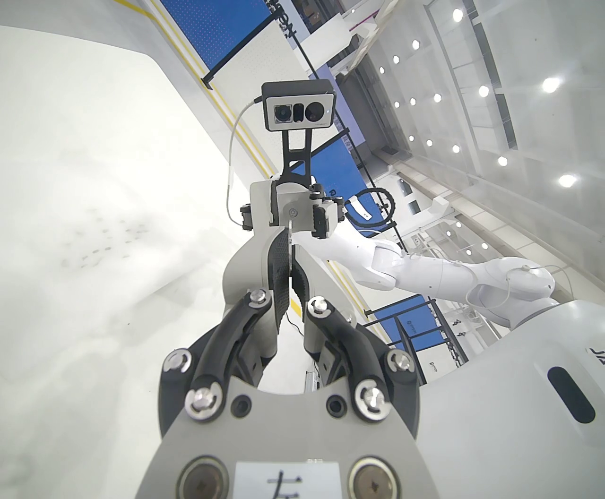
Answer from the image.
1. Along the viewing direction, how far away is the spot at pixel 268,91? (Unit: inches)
7.7 in
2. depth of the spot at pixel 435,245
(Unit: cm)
621.5 cm
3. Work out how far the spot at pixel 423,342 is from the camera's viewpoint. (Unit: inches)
130.3 in
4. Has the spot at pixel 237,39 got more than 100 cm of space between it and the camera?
Yes
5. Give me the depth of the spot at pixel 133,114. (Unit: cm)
40.1 cm
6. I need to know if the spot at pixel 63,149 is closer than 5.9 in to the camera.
No
